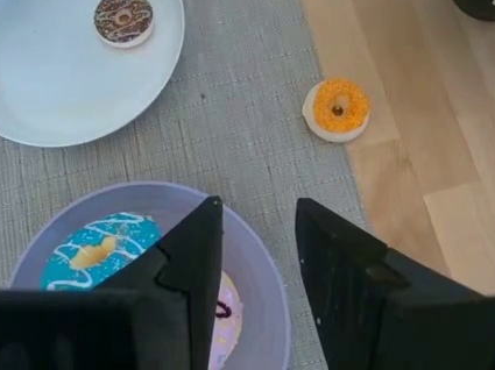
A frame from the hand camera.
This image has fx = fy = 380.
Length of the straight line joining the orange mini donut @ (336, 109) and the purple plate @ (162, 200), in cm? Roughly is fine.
Looks like 15 centimetres.
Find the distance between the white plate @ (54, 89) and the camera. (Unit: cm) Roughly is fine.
Maybe 32 centimetres.
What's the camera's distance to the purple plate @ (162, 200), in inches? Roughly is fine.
Around 11 inches.
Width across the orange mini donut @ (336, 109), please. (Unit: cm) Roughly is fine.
I'd put it at 5 centimetres.
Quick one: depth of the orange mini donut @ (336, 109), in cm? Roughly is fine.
29 centimetres from the camera.
